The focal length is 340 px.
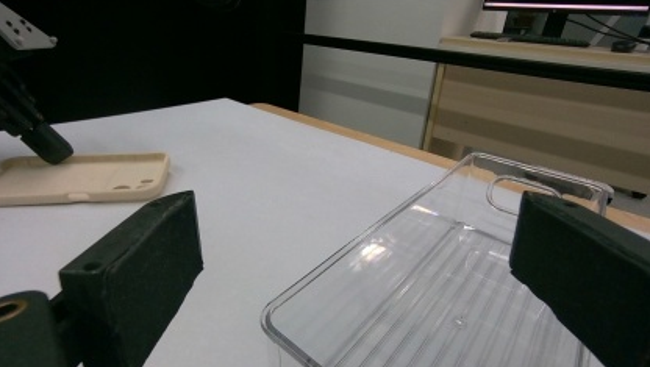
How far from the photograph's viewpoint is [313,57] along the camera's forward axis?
1.81 metres

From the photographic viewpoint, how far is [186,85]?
1.42 meters

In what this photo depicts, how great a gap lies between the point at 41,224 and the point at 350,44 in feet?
3.99

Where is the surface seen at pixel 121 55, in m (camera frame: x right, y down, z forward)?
(-0.719, -0.453, 1.186)

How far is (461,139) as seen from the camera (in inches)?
58.02

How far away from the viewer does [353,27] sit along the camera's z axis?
1.56 m

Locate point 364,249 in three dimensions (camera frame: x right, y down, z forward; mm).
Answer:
(21, 34, 177)

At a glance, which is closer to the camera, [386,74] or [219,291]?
[219,291]

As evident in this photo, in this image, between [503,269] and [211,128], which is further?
[211,128]

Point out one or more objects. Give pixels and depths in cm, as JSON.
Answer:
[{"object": "tray", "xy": [430, 300], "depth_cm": 23.2}, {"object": "case", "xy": [88, 178], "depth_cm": 35.2}]

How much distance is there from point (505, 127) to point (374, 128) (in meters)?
0.60

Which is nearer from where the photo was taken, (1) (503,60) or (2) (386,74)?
(1) (503,60)

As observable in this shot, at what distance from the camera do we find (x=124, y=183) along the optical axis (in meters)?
0.35

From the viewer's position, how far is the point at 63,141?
1.206ft

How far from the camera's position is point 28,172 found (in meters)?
0.36

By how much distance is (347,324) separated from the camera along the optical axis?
19.7 cm

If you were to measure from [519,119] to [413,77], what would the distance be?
18.31 inches

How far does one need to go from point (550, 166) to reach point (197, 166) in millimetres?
1337
